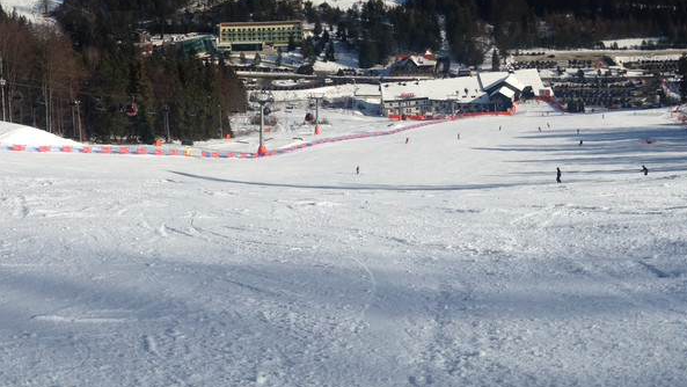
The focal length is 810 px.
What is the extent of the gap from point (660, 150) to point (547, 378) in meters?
50.1

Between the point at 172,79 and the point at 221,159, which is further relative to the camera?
the point at 172,79

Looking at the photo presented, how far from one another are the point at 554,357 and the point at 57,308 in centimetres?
358

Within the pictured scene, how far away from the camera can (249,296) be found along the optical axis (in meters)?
6.70

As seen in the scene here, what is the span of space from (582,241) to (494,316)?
373cm

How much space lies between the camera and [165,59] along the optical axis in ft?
255

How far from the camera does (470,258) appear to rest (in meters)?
8.57

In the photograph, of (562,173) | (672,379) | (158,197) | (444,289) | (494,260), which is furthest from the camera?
(562,173)

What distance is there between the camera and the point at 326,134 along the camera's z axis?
74.7m

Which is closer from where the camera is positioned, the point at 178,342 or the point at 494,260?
the point at 178,342

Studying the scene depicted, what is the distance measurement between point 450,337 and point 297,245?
4110 millimetres

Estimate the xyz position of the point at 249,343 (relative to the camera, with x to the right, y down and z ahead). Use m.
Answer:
(-0.62, 0.97, 5.33)

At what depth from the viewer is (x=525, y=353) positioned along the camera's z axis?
5208mm

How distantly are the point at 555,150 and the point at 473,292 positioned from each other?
4766cm

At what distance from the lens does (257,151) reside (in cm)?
5307

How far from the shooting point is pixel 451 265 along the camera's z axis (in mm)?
8183

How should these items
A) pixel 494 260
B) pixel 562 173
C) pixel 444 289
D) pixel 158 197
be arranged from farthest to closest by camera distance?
pixel 562 173, pixel 158 197, pixel 494 260, pixel 444 289

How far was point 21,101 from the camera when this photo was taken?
60.5 m

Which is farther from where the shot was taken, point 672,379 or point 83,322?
point 83,322

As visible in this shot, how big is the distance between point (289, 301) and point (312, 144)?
55376 millimetres

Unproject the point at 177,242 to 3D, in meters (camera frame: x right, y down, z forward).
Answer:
(-1.97, 0.58, 9.55)

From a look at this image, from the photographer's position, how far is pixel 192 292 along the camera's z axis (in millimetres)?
6767

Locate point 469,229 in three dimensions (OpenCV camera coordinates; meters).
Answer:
(1.62, 0.46, 10.67)
